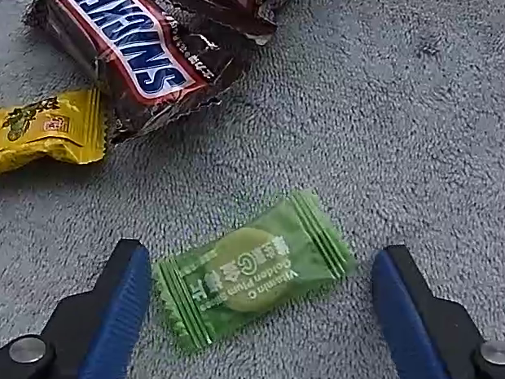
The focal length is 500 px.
Can the hand, opened 50 millimetres, get around the green plum candy at pixel column 253, row 270?
A: No B: Yes
B
What is the maximum extent of the green plum candy at pixel column 253, row 270?
A: 31 millimetres B: 20 millimetres C: 49 millimetres D: 13 millimetres
C
Could you estimate how far the green plum candy at pixel column 253, row 270 is from the camera?
A: 71 millimetres B: 201 millimetres C: 42 millimetres D: 119 millimetres
D
Quick check: how far is the grey-blanketed table at pixel column 498, row 19 from the green plum candy at pixel column 253, row 270?
A: 175 millimetres B: 276 millimetres C: 111 millimetres D: 435 millimetres
C
